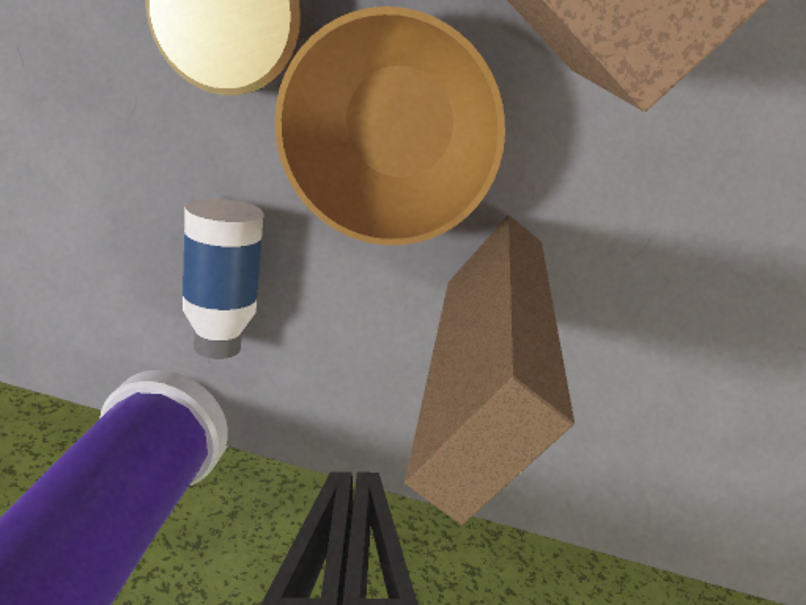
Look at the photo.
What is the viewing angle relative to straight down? around 23 degrees
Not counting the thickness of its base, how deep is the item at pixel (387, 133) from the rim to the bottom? around 4.4 cm
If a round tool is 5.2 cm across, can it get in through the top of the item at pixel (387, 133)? yes
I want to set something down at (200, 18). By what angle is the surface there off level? around 0 degrees
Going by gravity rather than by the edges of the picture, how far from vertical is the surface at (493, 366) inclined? around 0 degrees
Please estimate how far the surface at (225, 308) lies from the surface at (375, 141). around 13.5 cm
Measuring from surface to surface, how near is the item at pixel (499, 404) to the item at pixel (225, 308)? around 11.7 cm
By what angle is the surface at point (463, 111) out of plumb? around 51 degrees
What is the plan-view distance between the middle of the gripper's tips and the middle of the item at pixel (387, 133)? around 4.3 cm
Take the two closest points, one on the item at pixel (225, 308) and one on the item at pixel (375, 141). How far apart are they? around 3.8 cm
